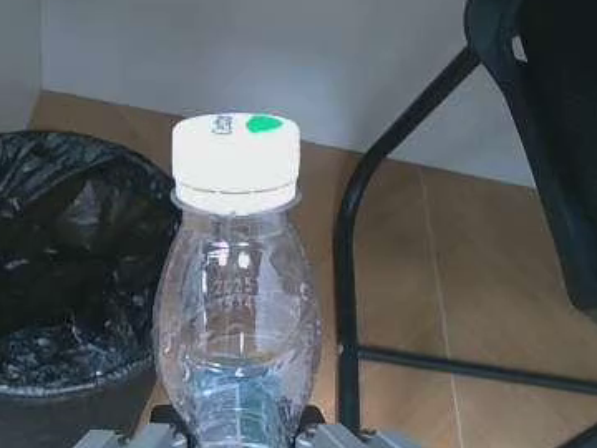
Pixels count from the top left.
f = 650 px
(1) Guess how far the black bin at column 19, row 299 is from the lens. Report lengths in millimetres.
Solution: 651 mm.
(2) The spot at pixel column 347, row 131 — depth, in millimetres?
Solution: 1037 mm.
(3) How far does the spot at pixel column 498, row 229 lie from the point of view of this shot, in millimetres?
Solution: 1021 mm.
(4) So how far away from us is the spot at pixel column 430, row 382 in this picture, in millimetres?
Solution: 821 mm.
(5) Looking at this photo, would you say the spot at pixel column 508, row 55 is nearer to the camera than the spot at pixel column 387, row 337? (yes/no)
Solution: Yes.
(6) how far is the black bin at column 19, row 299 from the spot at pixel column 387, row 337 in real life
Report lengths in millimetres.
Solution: 457 mm.
